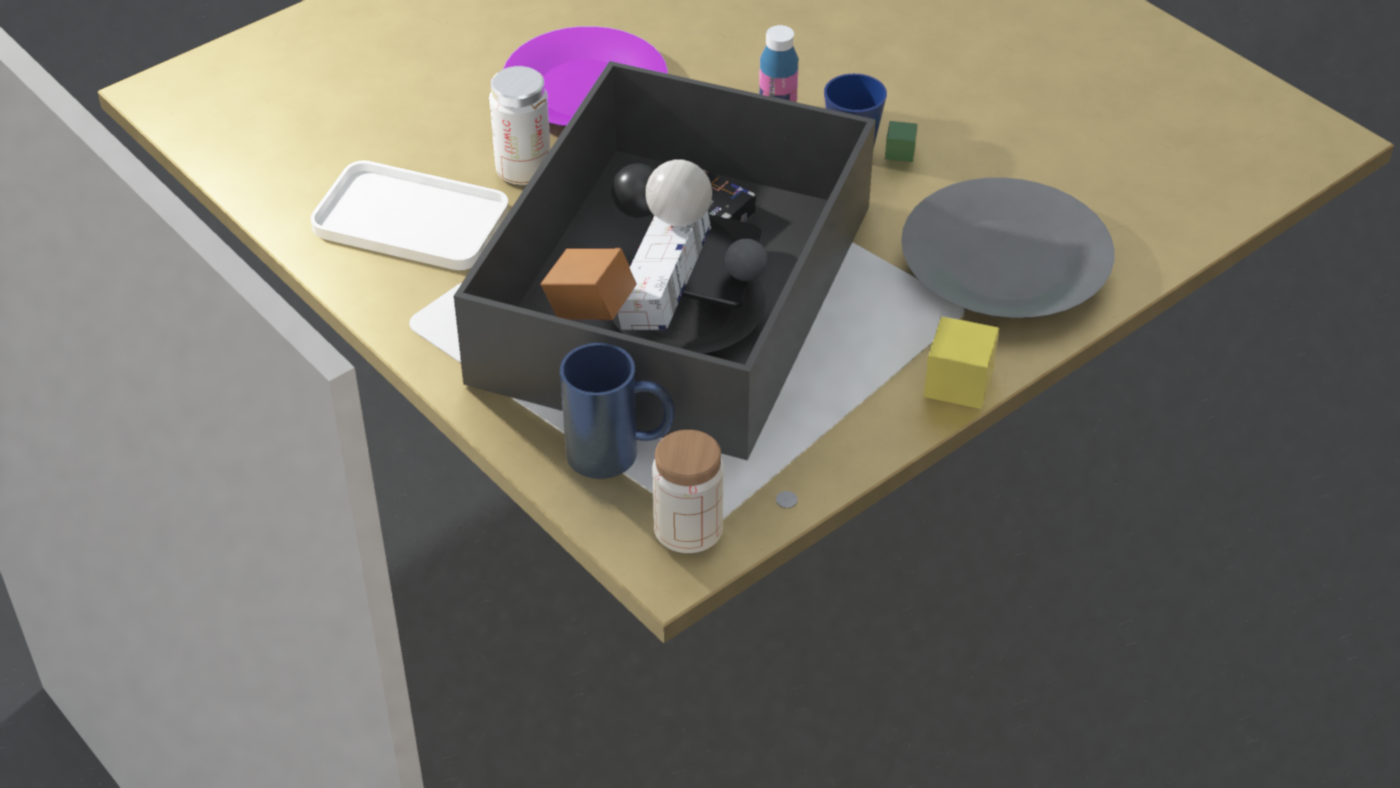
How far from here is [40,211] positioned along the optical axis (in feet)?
5.764

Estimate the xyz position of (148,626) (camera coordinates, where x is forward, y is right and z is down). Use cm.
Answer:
(220.1, -57.8, 24.4)

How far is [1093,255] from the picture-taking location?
2.207m

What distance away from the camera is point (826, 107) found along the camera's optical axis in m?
2.308

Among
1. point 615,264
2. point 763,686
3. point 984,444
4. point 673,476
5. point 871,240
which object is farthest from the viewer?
point 984,444

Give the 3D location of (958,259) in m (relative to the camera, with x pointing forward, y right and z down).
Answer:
(2.219, 0.273, -0.142)

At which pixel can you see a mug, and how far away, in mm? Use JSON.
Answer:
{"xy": [605, 410], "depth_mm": 1934}

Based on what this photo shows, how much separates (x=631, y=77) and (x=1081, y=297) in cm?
53.6

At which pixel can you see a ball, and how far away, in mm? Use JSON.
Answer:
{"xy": [678, 193], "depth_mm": 2088}

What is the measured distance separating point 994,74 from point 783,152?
339 millimetres

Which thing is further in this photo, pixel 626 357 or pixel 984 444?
pixel 984 444

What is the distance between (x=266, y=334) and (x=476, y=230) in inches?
32.44

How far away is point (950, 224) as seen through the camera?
7.391 feet

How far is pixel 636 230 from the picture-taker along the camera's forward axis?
7.379 ft

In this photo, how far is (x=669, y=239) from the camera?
2.115 m

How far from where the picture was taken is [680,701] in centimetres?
293.5

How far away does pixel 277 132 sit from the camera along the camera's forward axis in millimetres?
2378

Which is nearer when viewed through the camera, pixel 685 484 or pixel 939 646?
pixel 685 484

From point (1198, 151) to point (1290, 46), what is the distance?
5.931ft
